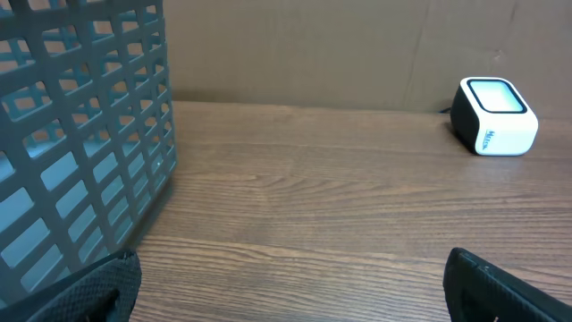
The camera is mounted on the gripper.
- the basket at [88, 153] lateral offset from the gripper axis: Left: 14.5 cm
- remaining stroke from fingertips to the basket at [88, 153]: 12.0 cm
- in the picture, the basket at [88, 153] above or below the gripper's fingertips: Above
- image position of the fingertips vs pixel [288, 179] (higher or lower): Lower
